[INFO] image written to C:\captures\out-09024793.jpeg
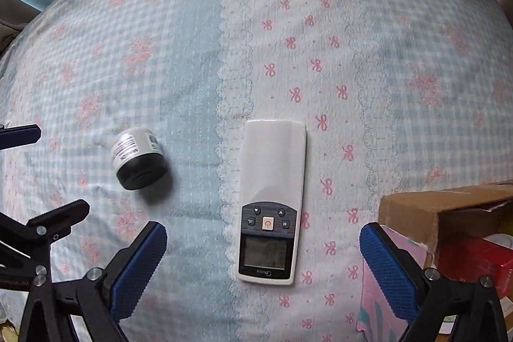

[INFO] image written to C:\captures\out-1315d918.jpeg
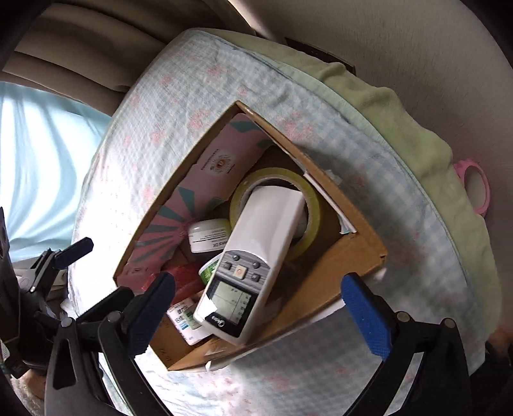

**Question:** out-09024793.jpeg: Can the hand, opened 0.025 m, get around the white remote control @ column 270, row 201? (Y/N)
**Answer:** N

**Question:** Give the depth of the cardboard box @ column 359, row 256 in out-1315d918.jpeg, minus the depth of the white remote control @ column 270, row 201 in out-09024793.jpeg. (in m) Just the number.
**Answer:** -0.064

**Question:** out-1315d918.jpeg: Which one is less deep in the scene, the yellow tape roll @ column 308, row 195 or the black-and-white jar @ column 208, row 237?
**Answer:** yellow tape roll

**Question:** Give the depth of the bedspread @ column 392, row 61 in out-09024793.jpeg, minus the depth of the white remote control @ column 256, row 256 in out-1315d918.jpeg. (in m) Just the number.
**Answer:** 0.035

